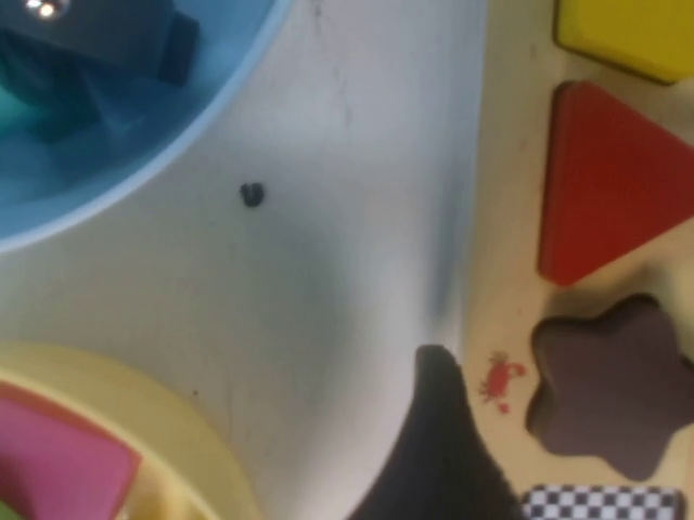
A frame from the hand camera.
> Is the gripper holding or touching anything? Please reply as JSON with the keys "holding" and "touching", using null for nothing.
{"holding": null, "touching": null}
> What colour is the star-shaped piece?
The star-shaped piece is dark brown.
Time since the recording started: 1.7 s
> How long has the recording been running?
1.7 seconds
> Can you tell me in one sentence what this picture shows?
A close view of a pale surface with two round containers on the left holding colourful items, a board with shaped pieces on the right, and a dark, blurry gripper tip at the bottom.
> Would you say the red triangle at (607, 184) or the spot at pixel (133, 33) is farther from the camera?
The red triangle at (607, 184)
